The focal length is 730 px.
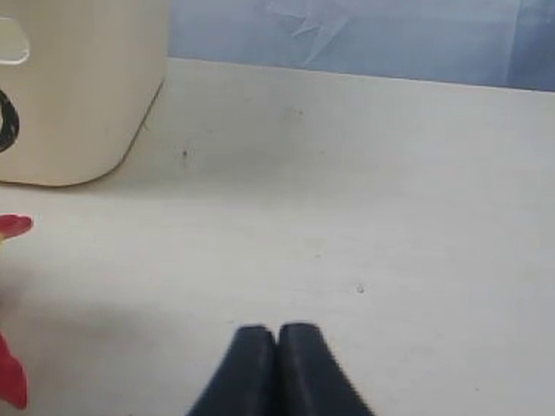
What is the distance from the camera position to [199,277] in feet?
1.402

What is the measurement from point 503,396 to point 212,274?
172 mm

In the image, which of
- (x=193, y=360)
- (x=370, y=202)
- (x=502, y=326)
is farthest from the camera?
(x=370, y=202)

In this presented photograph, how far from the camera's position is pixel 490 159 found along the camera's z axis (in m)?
0.568

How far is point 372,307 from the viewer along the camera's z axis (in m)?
0.417

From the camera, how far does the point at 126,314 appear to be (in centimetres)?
39.8

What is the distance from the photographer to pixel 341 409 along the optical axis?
8.9 cm

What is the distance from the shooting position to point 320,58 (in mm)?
806

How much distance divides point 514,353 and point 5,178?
0.332 m

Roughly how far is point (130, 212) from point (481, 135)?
0.298 meters

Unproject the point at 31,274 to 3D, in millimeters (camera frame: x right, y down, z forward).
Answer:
(-140, 38, 419)

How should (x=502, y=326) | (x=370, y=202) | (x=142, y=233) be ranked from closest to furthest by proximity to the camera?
1. (x=502, y=326)
2. (x=142, y=233)
3. (x=370, y=202)

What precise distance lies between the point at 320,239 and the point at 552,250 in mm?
151

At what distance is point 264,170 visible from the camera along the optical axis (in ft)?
1.737

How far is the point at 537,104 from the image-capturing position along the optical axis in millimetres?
659

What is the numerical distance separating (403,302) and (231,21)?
0.471 metres

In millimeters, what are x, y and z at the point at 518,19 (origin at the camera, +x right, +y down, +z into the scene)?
(250, -195, 755)

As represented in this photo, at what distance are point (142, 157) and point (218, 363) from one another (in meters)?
0.208

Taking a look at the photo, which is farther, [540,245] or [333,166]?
[333,166]

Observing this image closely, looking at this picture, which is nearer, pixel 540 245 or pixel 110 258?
pixel 110 258

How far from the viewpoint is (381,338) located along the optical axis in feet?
1.303

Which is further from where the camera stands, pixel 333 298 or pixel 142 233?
pixel 142 233

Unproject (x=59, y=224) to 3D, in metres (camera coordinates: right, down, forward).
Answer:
(-0.137, 0.010, 0.460)
